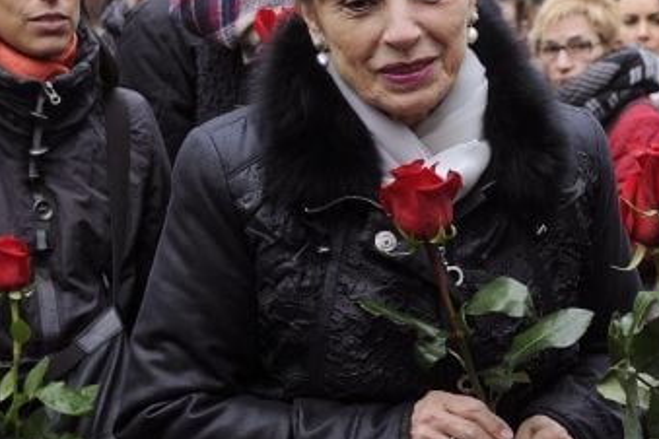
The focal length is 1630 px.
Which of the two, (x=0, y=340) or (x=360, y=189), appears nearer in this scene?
(x=360, y=189)

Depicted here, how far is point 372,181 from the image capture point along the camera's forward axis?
8.15 ft

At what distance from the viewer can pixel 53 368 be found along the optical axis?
10.7ft

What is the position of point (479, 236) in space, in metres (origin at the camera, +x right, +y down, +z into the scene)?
(0.23, 0.03, 2.53)

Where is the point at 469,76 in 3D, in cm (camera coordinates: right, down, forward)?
(22, -23, 260)

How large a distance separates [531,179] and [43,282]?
1214mm

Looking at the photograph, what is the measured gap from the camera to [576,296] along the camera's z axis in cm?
265

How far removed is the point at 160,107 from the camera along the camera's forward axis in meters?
4.03

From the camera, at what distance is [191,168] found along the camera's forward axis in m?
2.57

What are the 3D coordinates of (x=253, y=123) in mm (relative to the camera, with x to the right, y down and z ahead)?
(-118, -151, 2570)

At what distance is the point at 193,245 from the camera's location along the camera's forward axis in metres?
2.53

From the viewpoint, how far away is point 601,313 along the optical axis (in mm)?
2733

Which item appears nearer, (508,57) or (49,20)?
(508,57)

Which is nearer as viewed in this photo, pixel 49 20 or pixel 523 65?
pixel 523 65

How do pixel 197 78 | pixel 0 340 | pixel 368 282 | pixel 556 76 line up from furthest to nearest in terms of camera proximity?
pixel 556 76 → pixel 197 78 → pixel 0 340 → pixel 368 282

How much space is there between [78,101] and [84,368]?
588 millimetres

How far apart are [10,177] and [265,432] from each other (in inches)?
43.8

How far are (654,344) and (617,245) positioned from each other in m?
0.61

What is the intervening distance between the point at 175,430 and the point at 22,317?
2.87 feet

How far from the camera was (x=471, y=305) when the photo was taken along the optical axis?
2239mm

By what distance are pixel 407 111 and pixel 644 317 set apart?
0.60 meters

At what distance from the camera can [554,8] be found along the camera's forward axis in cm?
656

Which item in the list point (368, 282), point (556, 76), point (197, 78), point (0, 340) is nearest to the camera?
point (368, 282)
